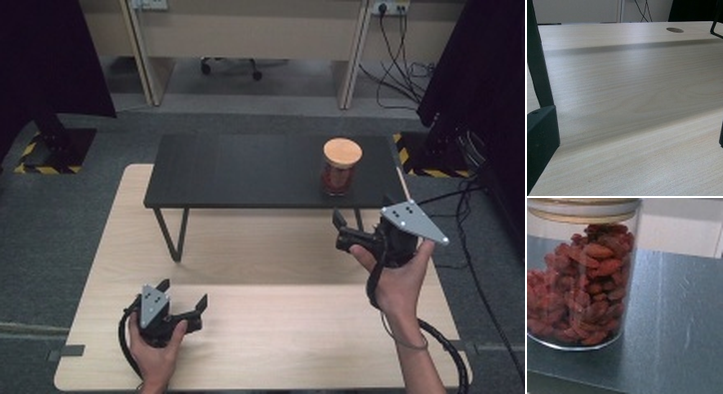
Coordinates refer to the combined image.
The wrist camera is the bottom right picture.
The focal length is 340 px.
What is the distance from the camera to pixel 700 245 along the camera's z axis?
1576 mm

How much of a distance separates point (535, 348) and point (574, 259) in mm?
64

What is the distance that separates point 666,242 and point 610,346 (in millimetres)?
1394

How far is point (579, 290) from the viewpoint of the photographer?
0.645ft

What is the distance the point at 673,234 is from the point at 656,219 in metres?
0.100

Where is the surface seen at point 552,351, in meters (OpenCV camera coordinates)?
(-0.045, 0.035, 0.209)

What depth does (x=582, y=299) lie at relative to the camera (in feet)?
0.653

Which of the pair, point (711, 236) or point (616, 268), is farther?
point (711, 236)

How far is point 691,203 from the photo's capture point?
1.517 meters

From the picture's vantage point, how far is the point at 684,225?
155.1 centimetres

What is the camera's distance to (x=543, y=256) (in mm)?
193

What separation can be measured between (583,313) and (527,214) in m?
0.067

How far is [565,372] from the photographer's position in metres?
0.194

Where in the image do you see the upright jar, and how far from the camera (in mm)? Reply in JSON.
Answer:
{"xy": [582, 259], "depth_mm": 190}

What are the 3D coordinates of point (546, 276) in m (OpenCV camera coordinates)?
(-0.046, -0.011, 0.196)

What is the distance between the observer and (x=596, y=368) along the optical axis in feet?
0.664
